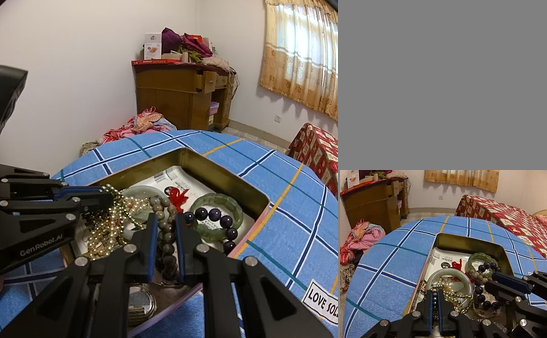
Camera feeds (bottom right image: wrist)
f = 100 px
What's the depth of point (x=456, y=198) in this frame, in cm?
197.2 cm
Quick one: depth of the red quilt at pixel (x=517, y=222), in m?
0.557 m
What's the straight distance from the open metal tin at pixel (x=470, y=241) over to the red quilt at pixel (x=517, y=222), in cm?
59.6 cm
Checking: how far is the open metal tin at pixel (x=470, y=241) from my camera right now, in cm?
21.6 cm
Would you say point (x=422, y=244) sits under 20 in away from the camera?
yes
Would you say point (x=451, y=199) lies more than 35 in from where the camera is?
yes
